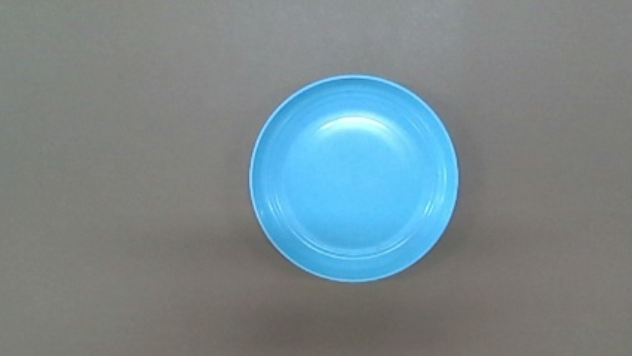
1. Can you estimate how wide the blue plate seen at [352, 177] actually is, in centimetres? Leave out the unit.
19.7
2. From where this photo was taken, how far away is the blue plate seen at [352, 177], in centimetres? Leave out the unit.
56.4
